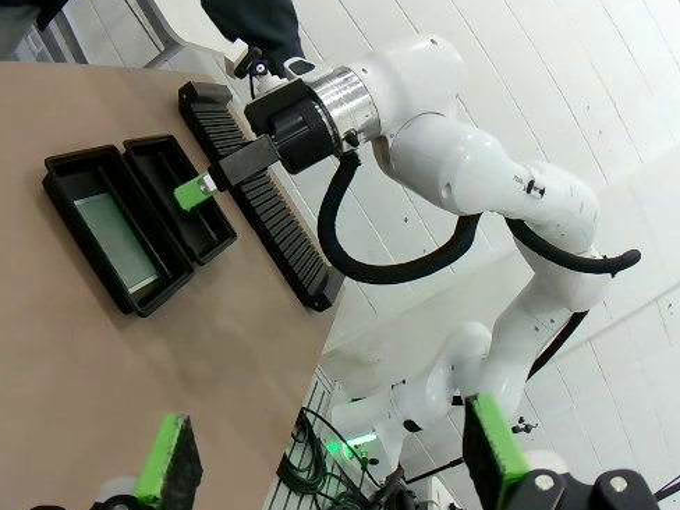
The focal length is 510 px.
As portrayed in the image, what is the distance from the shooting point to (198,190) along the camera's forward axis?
46.2cm

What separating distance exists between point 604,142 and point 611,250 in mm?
432

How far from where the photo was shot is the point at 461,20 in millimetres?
1793

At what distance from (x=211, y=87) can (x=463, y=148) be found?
607 millimetres

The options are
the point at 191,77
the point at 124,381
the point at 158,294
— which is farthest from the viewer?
the point at 191,77

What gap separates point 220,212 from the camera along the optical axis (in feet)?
2.368

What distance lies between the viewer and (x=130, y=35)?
209.0cm

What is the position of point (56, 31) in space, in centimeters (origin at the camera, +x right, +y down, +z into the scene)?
(-144.7, -114.2, 210.8)

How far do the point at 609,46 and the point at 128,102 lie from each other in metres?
1.820

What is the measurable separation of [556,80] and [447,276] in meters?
0.910

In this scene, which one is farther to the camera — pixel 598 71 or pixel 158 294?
pixel 598 71

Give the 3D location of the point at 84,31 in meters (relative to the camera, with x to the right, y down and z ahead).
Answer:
(-1.280, -1.120, 2.123)

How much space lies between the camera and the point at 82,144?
0.539 metres

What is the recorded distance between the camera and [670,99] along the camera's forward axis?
1.680 m

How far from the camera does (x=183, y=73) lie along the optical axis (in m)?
0.905

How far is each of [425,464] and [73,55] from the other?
267.4 cm

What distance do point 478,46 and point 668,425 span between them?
196.3cm

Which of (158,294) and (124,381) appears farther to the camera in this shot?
(158,294)

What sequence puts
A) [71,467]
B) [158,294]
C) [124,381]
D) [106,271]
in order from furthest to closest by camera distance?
[158,294], [106,271], [124,381], [71,467]

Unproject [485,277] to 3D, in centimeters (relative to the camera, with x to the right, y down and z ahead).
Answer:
(58.2, 9.1, 195.5)

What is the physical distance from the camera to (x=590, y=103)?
1.766 meters

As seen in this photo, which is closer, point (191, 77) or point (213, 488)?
point (213, 488)

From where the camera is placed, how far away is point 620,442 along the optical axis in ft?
6.759
